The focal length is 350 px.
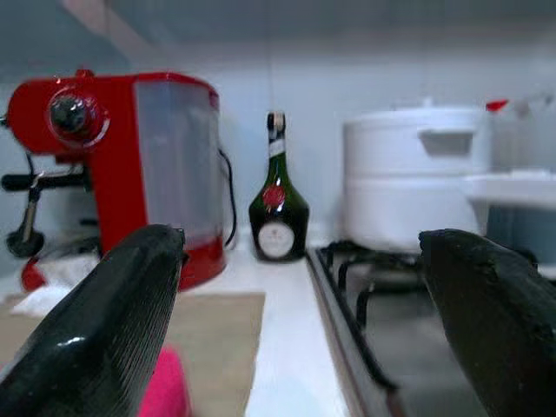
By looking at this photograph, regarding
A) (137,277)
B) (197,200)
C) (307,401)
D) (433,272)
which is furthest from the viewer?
(197,200)

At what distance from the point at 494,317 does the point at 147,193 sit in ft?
1.391

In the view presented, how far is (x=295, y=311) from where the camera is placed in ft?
1.262

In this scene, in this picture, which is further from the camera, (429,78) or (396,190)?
(429,78)

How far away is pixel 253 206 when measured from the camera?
569mm

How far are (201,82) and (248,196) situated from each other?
23.1 centimetres

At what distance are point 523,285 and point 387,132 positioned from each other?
373mm

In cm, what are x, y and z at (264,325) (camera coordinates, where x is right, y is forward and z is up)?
(-1.2, 35.5, -12.1)

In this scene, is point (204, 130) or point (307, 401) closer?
point (307, 401)

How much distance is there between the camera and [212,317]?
0.374 m

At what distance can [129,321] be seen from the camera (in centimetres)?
6.4

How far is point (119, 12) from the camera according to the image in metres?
0.620

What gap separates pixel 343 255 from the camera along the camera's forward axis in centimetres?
53.9

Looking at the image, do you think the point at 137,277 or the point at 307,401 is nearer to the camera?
the point at 137,277

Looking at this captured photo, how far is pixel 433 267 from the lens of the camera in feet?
0.311

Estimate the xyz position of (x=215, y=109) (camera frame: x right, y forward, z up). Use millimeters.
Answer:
(-89, 515, 140)

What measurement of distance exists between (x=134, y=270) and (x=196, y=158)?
42.1 centimetres

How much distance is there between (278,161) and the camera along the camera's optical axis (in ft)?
1.854

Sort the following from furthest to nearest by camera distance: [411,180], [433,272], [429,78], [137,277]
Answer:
[429,78], [411,180], [433,272], [137,277]

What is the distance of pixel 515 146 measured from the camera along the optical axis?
49.2 centimetres

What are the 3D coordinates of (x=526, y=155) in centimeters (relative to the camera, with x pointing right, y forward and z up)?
(34.2, 47.7, 6.6)

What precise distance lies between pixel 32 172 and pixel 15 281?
0.529 ft

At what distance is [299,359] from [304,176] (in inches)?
15.62
